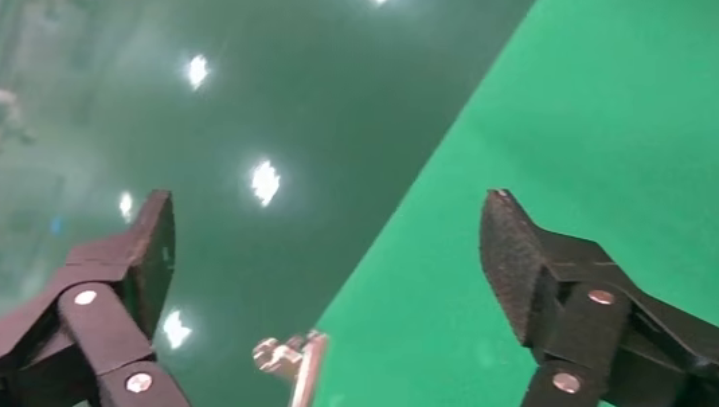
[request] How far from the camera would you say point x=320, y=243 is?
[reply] 18.7 inches
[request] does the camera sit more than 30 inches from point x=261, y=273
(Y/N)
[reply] N
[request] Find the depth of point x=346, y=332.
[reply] 17.4 inches
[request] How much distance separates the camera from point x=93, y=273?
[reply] 4.6 inches
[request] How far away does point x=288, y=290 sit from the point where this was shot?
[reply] 19.7 inches
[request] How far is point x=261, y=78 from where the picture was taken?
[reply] 21.6 inches
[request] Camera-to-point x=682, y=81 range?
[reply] 12.1 inches
